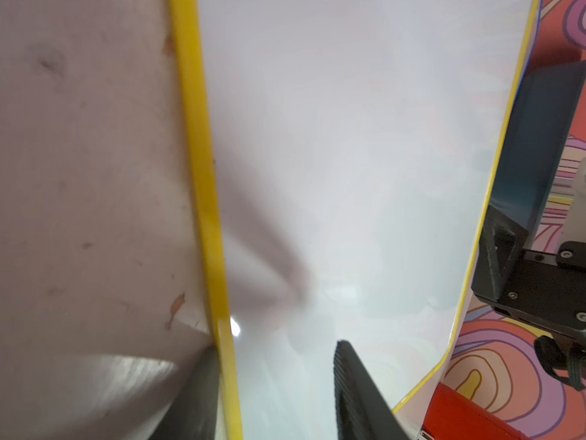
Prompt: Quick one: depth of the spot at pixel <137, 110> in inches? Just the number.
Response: 2.2

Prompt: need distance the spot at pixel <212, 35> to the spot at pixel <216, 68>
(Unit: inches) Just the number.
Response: 0.3

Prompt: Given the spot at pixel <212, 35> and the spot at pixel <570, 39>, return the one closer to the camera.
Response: spot at pixel <212, 35>

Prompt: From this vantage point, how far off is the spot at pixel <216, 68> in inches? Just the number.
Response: 2.6

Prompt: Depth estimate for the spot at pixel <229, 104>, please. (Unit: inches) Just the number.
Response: 2.8

